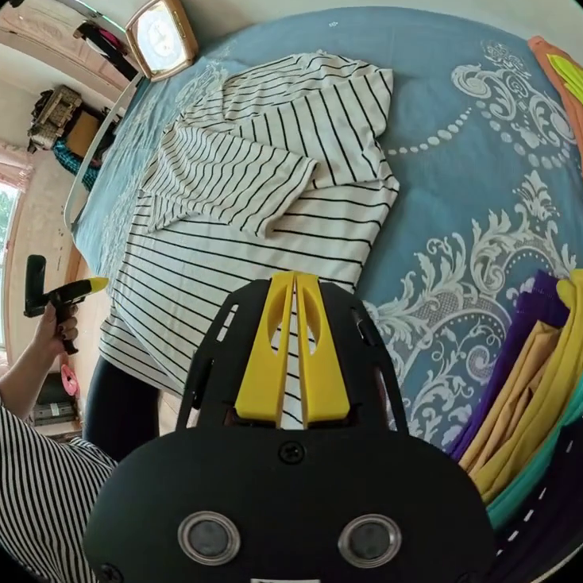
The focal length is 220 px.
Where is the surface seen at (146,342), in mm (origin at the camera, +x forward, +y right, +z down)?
(386, -289, 104)

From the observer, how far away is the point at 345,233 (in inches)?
9.51

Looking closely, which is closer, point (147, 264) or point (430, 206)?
point (430, 206)

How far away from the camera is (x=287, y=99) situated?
1.022ft

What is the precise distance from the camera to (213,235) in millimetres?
329

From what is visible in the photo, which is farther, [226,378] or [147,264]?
[147,264]

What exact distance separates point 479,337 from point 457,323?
0.102ft

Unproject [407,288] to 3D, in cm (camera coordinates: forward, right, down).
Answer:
(22.1, 12.4, -0.2)

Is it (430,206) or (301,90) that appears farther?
(301,90)

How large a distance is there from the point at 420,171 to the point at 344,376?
26.7 cm

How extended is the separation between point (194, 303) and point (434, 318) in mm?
330

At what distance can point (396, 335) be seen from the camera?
22.1 cm

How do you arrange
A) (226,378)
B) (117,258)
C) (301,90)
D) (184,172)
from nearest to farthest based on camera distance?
(226,378) → (301,90) → (184,172) → (117,258)

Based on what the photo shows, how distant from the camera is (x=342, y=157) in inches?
9.97

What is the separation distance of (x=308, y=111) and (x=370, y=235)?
0.238m

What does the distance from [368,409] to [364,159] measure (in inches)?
10.72

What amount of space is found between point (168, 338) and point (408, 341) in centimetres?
36.8

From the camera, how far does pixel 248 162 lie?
32.2 cm

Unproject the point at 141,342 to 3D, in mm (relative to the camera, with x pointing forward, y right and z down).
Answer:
(397, -310, 108)

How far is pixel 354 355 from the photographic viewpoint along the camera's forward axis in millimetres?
76

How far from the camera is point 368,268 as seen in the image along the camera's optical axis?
0.240 meters

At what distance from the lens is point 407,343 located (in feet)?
0.706

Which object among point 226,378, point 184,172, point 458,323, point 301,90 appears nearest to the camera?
point 226,378
